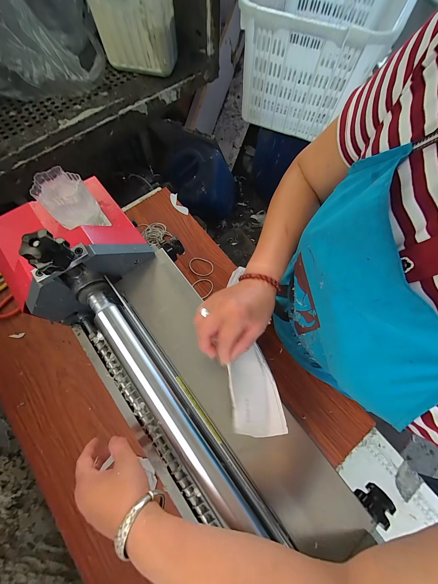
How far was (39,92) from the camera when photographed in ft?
2.19

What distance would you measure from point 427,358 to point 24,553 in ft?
2.50

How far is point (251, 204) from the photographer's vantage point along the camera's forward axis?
155.3 cm

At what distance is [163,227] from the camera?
63.8 cm

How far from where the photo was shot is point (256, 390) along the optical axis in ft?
1.04

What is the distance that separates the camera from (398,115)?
20.0cm

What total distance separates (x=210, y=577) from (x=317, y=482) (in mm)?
308

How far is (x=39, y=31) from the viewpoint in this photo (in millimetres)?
570

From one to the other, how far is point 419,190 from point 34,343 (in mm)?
715

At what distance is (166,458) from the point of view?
340mm

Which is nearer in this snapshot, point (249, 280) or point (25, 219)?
point (249, 280)

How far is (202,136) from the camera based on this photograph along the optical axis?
1037 millimetres

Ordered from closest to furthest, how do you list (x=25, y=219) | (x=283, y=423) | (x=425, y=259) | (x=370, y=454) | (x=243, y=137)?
(x=425, y=259), (x=283, y=423), (x=25, y=219), (x=370, y=454), (x=243, y=137)

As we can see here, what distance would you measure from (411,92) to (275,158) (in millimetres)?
1158

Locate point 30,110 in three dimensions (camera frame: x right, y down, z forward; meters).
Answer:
(-0.539, -0.518, 0.654)

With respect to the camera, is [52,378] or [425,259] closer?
[425,259]

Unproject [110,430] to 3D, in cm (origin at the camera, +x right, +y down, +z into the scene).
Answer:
(-22.7, 29.0, 48.0)

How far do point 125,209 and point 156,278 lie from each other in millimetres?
377

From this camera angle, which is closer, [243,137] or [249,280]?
[249,280]

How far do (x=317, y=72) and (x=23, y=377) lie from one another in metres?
1.22

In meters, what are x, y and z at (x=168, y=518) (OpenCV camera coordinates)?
(-0.051, 0.228, 0.230)

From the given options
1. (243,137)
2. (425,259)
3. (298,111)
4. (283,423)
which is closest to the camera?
(425,259)

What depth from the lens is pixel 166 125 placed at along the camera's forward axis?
3.497ft
